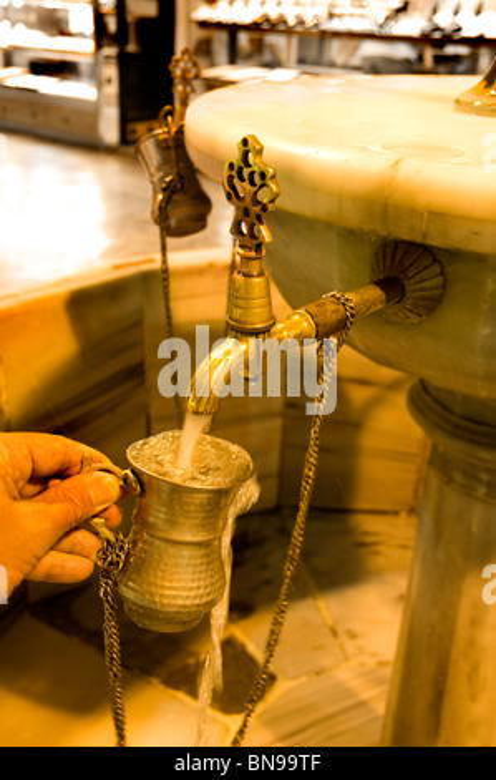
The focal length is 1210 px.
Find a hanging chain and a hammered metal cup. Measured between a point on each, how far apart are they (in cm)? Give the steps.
Hanging chain: pixel (297, 531), depth ≈ 70.1 cm
Hammered metal cup: pixel (178, 545), depth ≈ 61.6 cm
Offset in the image plane ≈ 6.4 cm
Depth offset = 70.1 − 61.6 = 8.5 cm
Distance = √(offset in the image plane² + depth offset²) = √(6.4² + 8.5²) = 10.6 cm
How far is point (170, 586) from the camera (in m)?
0.618
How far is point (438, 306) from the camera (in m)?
0.645
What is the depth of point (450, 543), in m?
0.843
